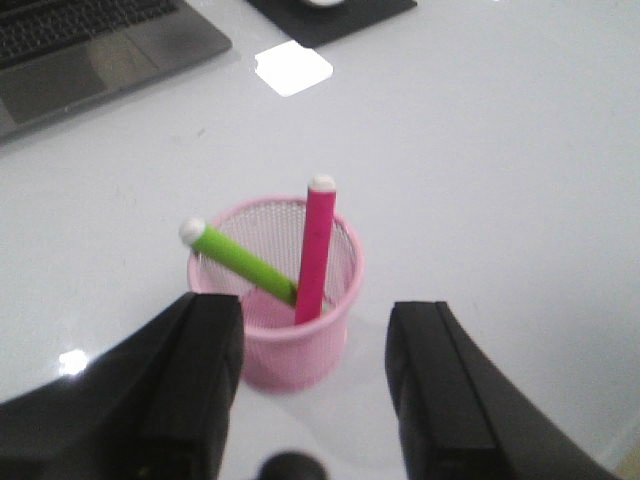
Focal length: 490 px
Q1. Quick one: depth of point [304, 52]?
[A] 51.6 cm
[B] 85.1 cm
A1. [A]

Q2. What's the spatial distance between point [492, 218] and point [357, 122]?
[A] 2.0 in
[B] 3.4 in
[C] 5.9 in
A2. [C]

